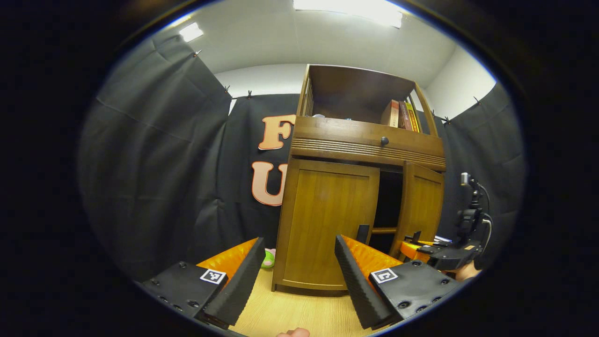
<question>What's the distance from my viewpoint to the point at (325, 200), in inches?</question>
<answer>17.0 inches</answer>
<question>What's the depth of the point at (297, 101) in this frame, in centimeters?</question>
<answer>113.0 centimeters</answer>
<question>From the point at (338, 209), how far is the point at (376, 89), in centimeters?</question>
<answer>78.2 centimeters</answer>
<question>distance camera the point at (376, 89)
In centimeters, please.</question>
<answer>66.3 centimeters</answer>
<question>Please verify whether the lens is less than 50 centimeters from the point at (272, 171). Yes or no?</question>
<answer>no</answer>
